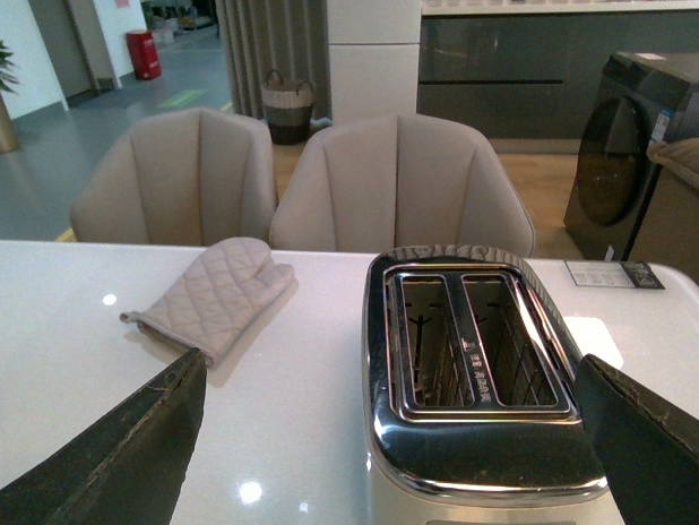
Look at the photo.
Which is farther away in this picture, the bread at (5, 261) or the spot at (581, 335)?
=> bread not visible
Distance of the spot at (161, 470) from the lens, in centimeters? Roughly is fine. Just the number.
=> 8
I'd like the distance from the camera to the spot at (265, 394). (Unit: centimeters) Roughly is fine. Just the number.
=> 54
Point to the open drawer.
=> not found
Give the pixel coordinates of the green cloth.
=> no green cloth in view
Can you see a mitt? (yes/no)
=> yes
